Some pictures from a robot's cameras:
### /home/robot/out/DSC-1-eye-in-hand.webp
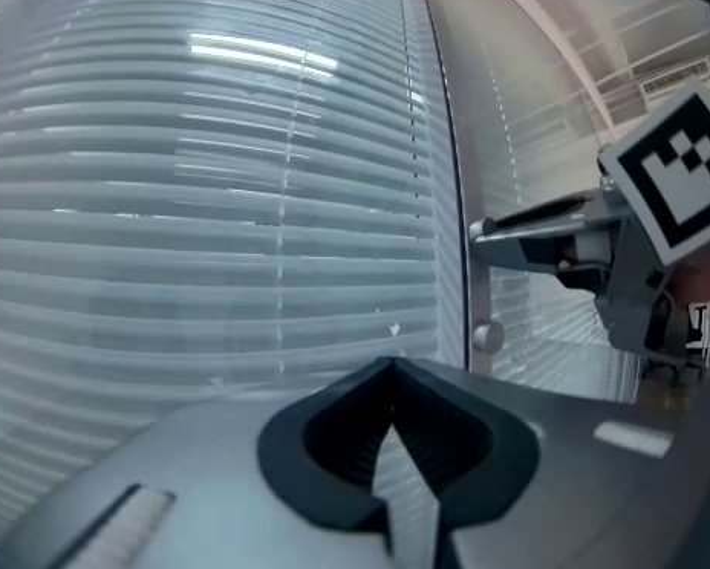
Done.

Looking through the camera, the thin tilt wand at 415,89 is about 17 cm away.
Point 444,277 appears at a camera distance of 19 cm.
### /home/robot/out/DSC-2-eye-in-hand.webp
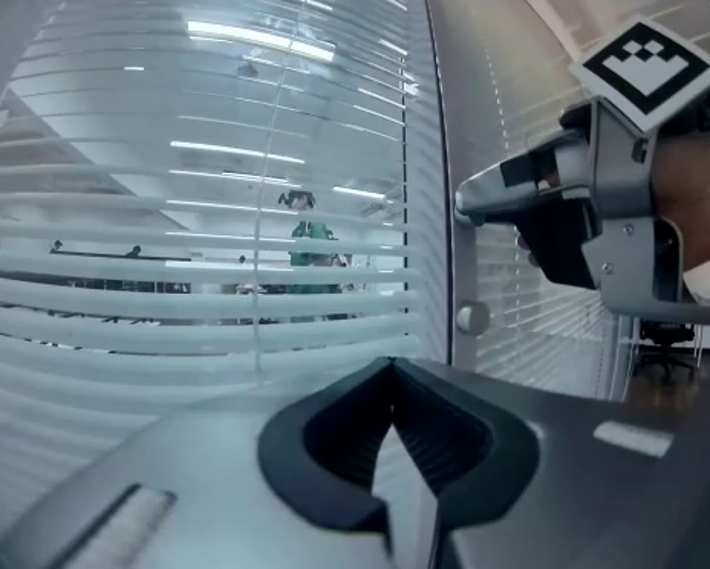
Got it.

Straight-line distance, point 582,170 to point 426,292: 14 cm.
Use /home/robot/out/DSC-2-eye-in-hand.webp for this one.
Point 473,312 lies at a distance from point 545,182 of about 11 cm.
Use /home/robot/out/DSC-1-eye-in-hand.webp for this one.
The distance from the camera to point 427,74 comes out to 18 cm.
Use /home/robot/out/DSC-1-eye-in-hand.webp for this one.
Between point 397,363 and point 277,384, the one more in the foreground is point 397,363.
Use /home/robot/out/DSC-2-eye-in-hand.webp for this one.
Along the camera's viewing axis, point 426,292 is 19 cm out.
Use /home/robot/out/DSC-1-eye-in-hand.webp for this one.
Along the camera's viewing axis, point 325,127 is 14 cm out.
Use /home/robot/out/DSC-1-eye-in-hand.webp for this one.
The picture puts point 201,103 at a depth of 11 cm.
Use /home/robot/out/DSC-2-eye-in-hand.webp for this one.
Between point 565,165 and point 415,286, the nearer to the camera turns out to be point 565,165.
